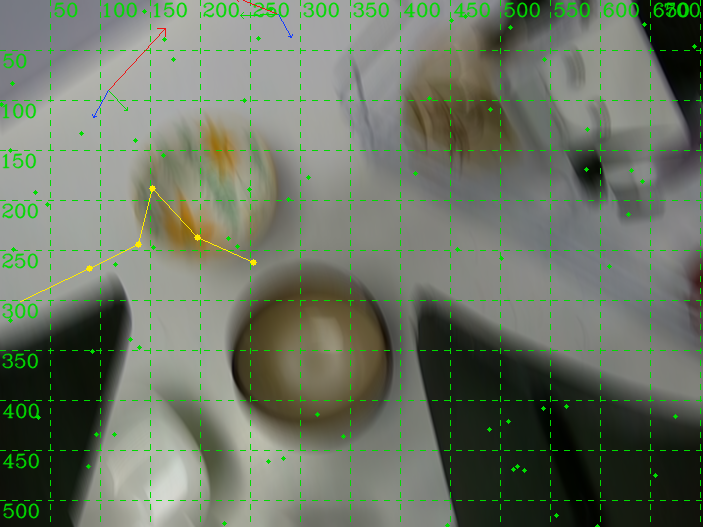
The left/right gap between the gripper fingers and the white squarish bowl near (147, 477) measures 0.106 m left.
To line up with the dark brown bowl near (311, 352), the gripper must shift right.
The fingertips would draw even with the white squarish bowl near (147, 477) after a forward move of 0.027 m.
